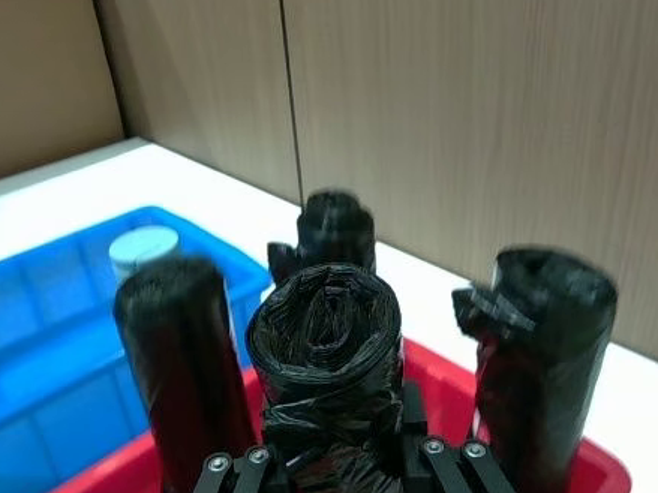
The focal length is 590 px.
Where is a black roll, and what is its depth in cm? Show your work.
Location: (326, 334)
Endpoints: (268, 399), (401, 390)
Apparent span = √((401 − 268)² + (399 − 390)²) = 133 px
Physical span ≈ 3.2 cm
Distance from the camera = focal length × physical span / apparent span = 590 × 3.2 / 133 = 14.2 cm
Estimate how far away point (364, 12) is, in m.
0.488
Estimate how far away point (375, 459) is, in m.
0.143
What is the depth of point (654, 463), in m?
0.336
